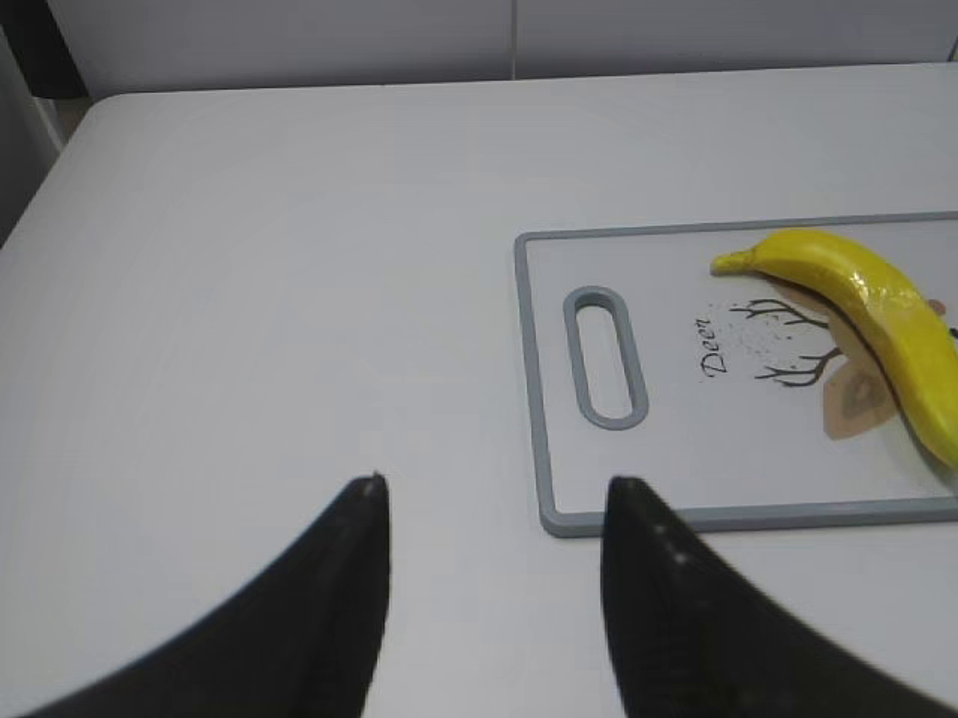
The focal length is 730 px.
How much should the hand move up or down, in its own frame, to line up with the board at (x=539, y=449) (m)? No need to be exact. down: 0.13
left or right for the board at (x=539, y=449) right
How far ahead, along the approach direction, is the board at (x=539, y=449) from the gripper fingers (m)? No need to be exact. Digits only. 0.25
